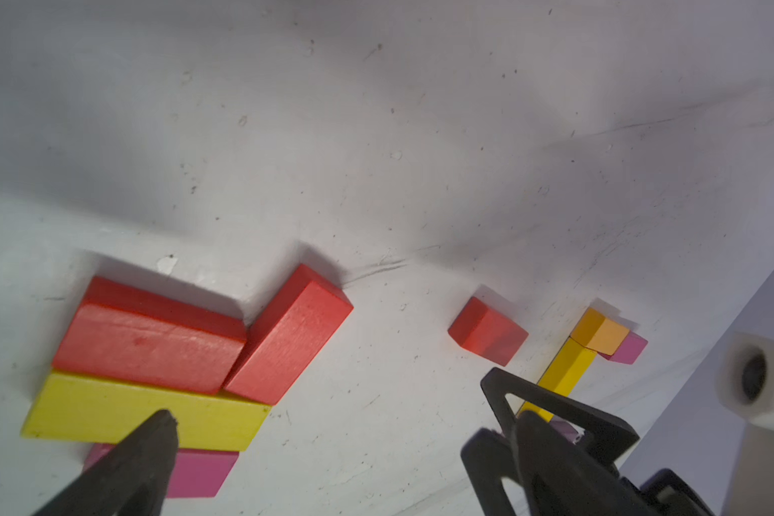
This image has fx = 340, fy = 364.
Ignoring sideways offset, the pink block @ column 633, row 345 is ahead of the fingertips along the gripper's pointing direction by 7.4 inches.
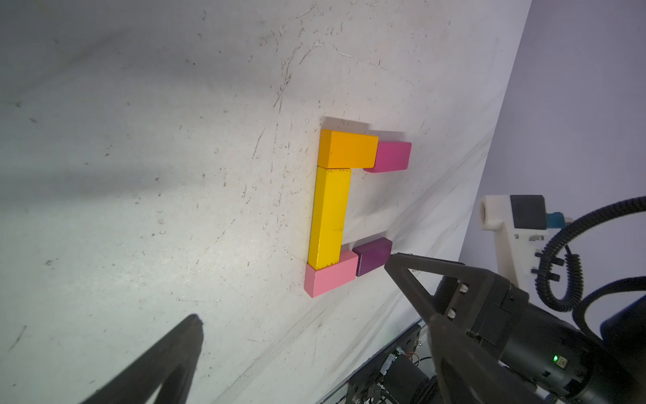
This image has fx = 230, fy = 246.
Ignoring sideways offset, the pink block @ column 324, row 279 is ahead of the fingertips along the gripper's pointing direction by 4.1 inches.
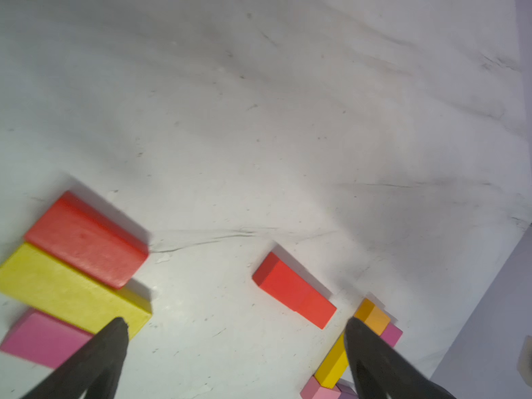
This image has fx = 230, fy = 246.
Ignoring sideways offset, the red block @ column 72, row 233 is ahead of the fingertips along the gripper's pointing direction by 1.8 inches.
